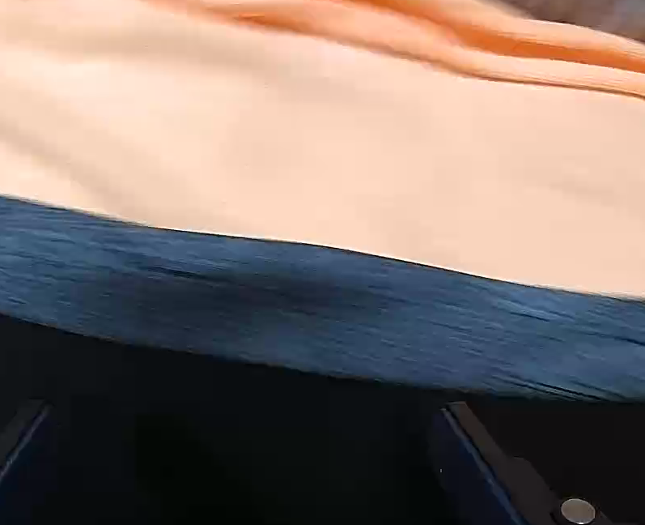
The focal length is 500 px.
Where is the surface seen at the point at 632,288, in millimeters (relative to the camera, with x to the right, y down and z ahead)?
(132, 10, 179)

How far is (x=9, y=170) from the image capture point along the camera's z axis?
166 mm

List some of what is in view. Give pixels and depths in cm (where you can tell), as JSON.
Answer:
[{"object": "blue patterned band", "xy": [320, 298]}, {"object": "peach cloth", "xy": [320, 136], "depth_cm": 19.5}, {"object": "folded pants", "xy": [94, 387], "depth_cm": 13.4}]

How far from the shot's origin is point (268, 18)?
19.5cm

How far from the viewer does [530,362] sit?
0.483ft

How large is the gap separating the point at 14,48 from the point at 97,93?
0.056 meters

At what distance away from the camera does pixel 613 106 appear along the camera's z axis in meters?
0.213

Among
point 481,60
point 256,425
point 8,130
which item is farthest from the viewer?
point 481,60

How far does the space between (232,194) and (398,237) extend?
6.4 cm

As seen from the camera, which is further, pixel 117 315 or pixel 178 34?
pixel 178 34

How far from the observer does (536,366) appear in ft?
0.482

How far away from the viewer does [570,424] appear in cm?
14.2

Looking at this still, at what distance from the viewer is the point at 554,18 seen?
0.198m

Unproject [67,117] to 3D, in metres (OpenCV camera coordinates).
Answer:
(-0.103, -0.061, 0.178)

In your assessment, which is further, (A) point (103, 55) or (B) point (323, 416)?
(A) point (103, 55)

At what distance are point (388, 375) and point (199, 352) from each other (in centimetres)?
5.7

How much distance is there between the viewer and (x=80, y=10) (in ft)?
0.623

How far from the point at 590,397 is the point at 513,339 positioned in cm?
3.6
